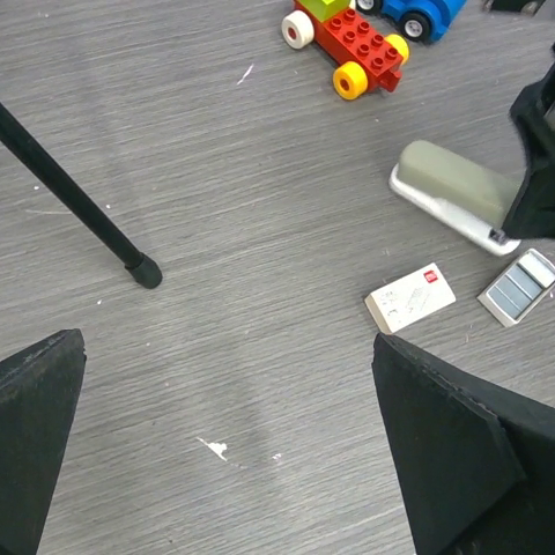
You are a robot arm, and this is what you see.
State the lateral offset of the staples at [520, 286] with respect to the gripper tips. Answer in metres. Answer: 0.211 metres right
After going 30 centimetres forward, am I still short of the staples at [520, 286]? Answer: no
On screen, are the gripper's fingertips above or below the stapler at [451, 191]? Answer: below
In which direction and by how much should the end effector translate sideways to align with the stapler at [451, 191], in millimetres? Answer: 156 millimetres right
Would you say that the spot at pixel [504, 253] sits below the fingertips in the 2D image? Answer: no
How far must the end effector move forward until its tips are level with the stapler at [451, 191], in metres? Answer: 0.191 metres
